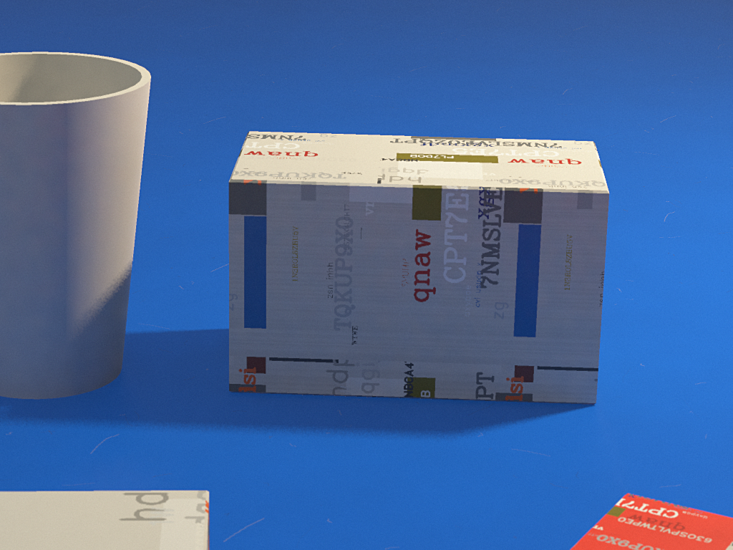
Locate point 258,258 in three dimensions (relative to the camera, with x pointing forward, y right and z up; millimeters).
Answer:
(655, -36, 5)

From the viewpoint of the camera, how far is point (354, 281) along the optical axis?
0.657 metres

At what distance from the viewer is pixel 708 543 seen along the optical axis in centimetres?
50.8

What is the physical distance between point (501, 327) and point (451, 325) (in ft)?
0.056

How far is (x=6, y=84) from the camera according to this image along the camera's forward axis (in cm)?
68.9

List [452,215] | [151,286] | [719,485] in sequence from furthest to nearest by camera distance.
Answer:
[151,286] > [452,215] > [719,485]

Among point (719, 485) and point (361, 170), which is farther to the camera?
point (361, 170)

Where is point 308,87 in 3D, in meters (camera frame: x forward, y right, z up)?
(1.110, -0.033, 0.107)

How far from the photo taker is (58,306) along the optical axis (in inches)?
25.59

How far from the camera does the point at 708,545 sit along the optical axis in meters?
0.507

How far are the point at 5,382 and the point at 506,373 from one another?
0.559ft

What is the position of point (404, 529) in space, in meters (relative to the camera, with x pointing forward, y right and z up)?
(0.574, 0.011, -0.075)

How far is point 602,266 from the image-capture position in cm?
65.2

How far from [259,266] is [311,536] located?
0.394ft

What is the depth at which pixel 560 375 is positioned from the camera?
2.180 ft

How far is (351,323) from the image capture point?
66.1cm

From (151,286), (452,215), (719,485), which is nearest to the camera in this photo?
(719,485)

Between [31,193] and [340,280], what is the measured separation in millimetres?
107

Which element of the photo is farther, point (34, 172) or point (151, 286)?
point (151, 286)

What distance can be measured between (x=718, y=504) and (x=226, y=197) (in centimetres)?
36.3

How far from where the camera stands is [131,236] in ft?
2.188

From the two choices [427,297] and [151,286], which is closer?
[427,297]

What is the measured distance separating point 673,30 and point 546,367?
66.6cm
